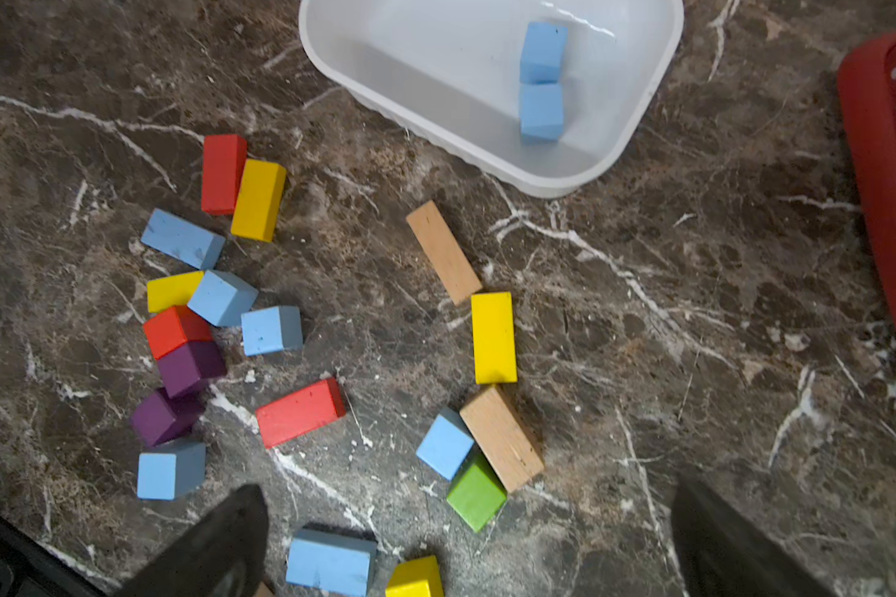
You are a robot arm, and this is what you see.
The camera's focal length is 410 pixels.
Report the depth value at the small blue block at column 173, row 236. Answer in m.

0.335 m.

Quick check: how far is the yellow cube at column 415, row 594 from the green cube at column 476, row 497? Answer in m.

0.071 m.

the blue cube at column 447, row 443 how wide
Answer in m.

0.030 m.

